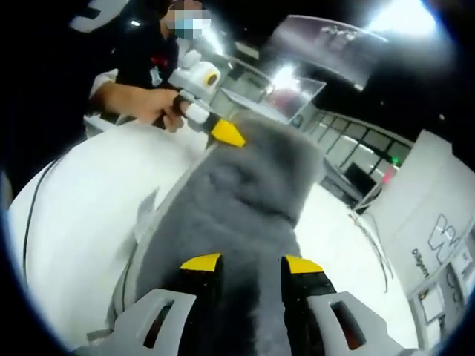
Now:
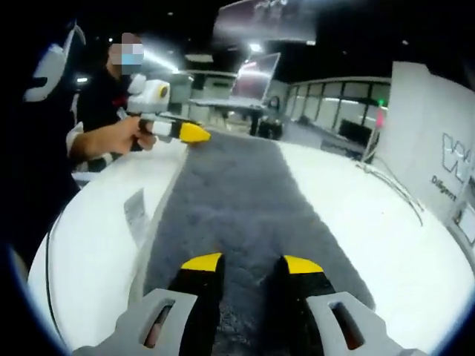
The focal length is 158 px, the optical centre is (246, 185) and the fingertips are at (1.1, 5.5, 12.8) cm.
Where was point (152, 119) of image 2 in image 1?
[190, 99]
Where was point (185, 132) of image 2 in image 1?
[219, 128]
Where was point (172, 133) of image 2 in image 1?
[206, 124]
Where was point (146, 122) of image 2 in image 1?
[182, 100]
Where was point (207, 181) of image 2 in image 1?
[218, 188]
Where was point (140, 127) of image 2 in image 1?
[174, 104]
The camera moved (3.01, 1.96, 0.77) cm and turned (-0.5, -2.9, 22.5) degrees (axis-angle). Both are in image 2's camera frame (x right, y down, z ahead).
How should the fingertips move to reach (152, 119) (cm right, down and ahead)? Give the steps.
Same point in image 1: (190, 99)
Lens distortion: too large to triangulate
Depth by eye ≈ 21.3 cm
Right of the camera ≈ -15.8 cm
Down from the camera ≈ -11.1 cm
From the fingertips = (right, down, depth) - fingertips = (-15.8, -11.1, 21.3) - (1.1, 5.5, 12.8) = (-16.9, -16.6, 8.5) cm
Would the fingertips close on that exact spot? no
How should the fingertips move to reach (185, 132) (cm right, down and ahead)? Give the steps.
Same point in image 1: (219, 128)
Lens distortion: too large to triangulate
Depth by eye ≈ 23.0 cm
Right of the camera ≈ -9.9 cm
Down from the camera ≈ -8.5 cm
From the fingertips = (right, down, depth) - fingertips = (-9.9, -8.5, 23.0) - (1.1, 5.5, 12.8) = (-11.0, -14.0, 10.2) cm
Would the fingertips close on that exact spot? no
